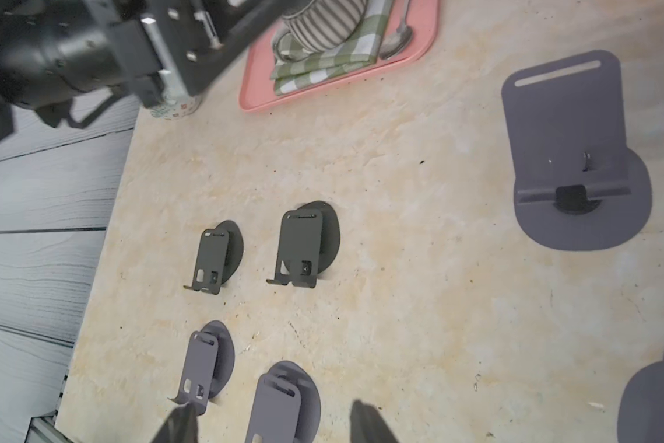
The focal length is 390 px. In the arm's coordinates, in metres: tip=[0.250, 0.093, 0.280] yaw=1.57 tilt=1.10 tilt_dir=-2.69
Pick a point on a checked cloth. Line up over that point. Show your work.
Checked cloth: pixel (328, 70)
Going straight down, the gripper lands at: (525, 410)
Gap right in the picture ≈ -0.128 m
Gap up in the picture ≈ 0.353 m
Picture right, in the arm's axes = (cos(yaw), sin(yaw)) = (cos(1.57), sin(1.57)) = (0.001, 1.000)
Picture up, in the arm's axes = (-sin(yaw), cos(yaw)) = (-1.000, 0.001)
Move = gap right × picture right + gap up × picture up = -0.128 × (0.001, 1.000) + 0.353 × (-1.000, 0.001) = (-0.353, -0.128) m
Target = tip + move = (0.250, 0.093) + (-0.353, -0.128) = (-0.103, -0.035) m
Length of the move = √((-0.353)² + (-0.128)²) = 0.375 m
Lined up to begin with (within 0.02 m)? 0.375 ≥ 0.02, so no
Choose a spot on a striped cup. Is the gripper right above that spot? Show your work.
Striped cup: pixel (328, 0)
Going straight down, the gripper lands at: (525, 410)
Gap right in the picture ≈ -0.084 m
Gap up in the picture ≈ 0.378 m
Picture right, in the arm's axes = (cos(yaw), sin(yaw)) = (cos(1.57), sin(1.57)) = (0.001, 1.000)
Picture up, in the arm's axes = (-sin(yaw), cos(yaw)) = (-1.000, 0.001)
Move = gap right × picture right + gap up × picture up = -0.084 × (0.001, 1.000) + 0.378 × (-1.000, 0.001) = (-0.378, -0.084) m
Target = tip + move = (0.250, 0.093) + (-0.378, -0.084) = (-0.128, 0.009) m
Length of the move = √((-0.378)² + (-0.084)²) = 0.387 m
Lined up (within 0.02 m)? 0.387 ≥ 0.02, so no
